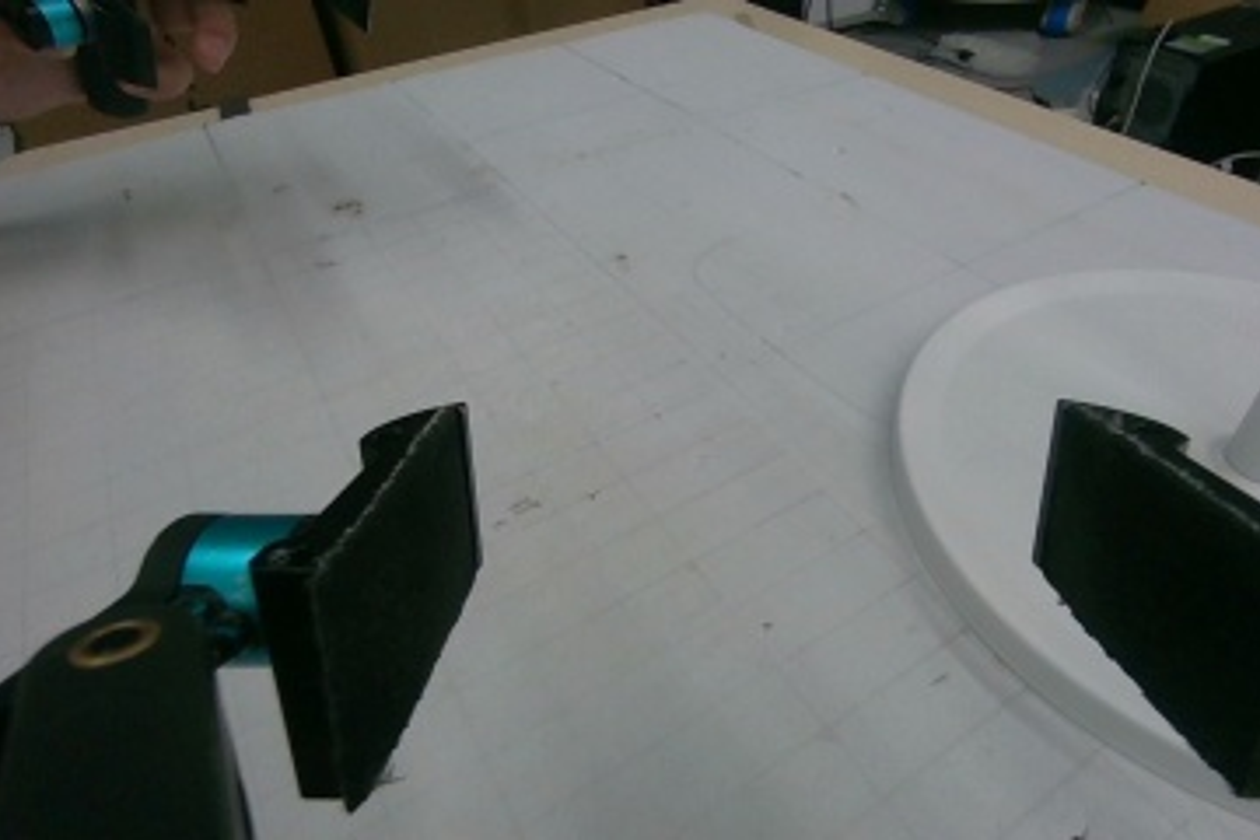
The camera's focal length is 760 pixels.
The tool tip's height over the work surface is 0.097m.
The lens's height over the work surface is 0.178m.
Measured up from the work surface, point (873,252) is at 0.000m.
